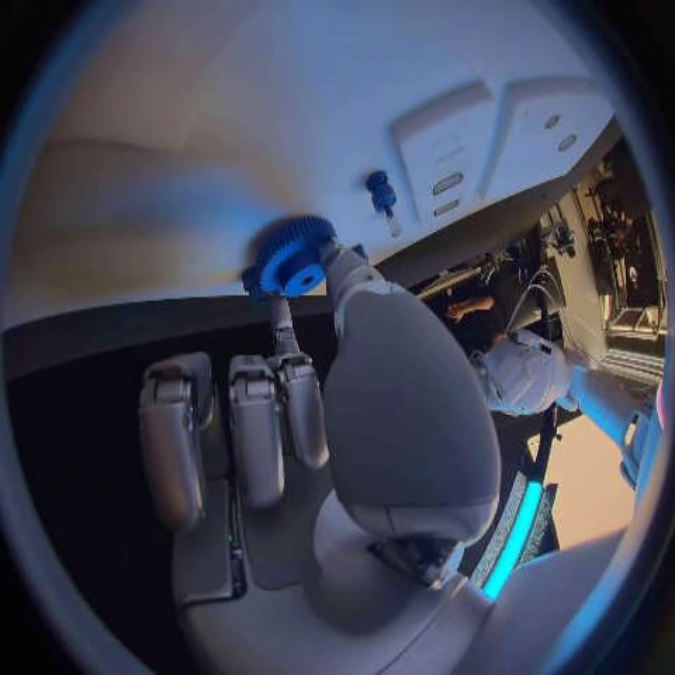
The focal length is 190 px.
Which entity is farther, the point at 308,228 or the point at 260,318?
the point at 260,318

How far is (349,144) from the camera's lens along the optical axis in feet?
0.223

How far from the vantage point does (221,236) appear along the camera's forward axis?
3.62 inches

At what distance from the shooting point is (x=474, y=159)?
3.10 inches

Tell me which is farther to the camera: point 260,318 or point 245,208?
point 260,318

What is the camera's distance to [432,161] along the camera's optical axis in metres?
0.079

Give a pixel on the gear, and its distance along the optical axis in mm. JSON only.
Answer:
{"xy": [291, 256], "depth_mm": 124}

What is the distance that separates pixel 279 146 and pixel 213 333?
0.867 ft

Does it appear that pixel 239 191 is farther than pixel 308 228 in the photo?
No

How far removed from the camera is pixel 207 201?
67 mm

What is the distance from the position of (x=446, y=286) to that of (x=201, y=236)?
5.208ft

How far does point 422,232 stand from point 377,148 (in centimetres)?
14.1

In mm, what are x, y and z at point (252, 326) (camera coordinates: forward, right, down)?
(322, -143, -15)

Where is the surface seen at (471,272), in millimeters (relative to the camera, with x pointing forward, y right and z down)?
(1119, 1009, -377)

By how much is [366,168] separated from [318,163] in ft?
0.091

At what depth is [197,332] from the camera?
23.4cm

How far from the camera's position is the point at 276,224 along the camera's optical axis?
0.104m

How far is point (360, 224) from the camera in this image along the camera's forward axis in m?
0.142

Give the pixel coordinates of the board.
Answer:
[281,114]
